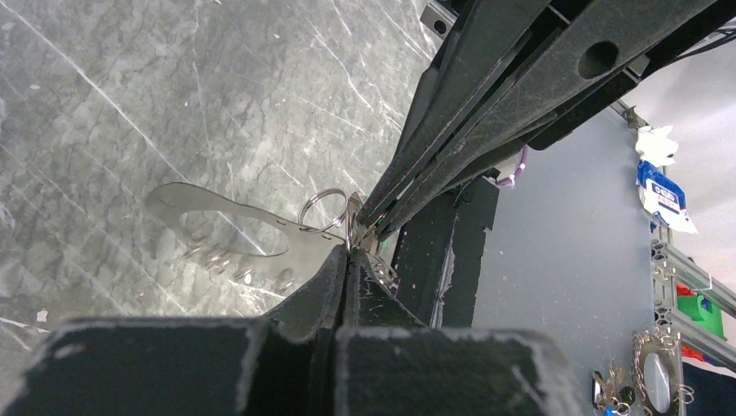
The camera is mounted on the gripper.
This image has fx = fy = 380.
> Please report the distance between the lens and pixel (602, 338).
541 mm.
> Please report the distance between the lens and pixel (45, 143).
286 mm.
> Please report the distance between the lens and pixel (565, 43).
95 mm.
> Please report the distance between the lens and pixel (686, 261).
685 mm.
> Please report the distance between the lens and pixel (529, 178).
555 mm.
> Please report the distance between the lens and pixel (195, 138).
341 mm.
